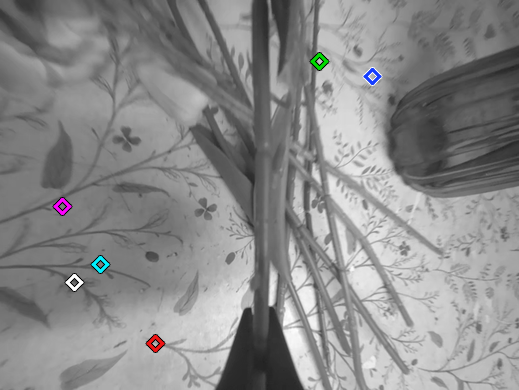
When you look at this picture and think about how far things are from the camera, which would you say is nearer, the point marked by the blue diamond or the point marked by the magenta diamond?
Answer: The point marked by the magenta diamond is nearer the lens.
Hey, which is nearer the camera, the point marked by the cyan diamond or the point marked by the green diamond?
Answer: Looks like the point marked by the cyan diamond.
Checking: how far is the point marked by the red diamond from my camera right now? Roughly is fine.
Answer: Maybe 5 in.
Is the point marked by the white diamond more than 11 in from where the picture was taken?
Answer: no
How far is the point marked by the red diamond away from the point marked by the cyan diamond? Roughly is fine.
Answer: ~2 in
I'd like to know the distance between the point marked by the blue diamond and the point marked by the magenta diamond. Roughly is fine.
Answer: I'd say 10 in.
